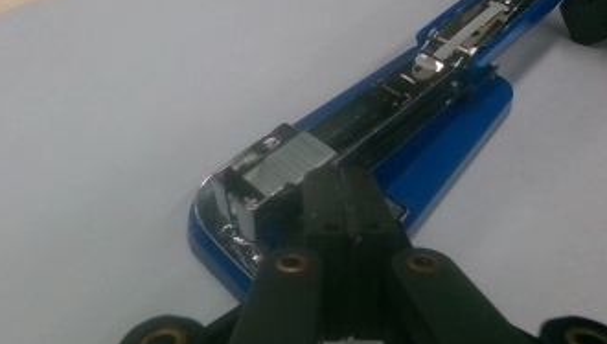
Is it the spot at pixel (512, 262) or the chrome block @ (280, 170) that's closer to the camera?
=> the chrome block @ (280, 170)
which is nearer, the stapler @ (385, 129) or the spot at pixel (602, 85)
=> the stapler @ (385, 129)
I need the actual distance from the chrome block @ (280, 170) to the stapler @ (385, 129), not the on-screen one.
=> 4.5 cm
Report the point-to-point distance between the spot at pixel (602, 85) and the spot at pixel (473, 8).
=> 7.4 cm
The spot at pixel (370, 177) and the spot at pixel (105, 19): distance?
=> 18.7 cm
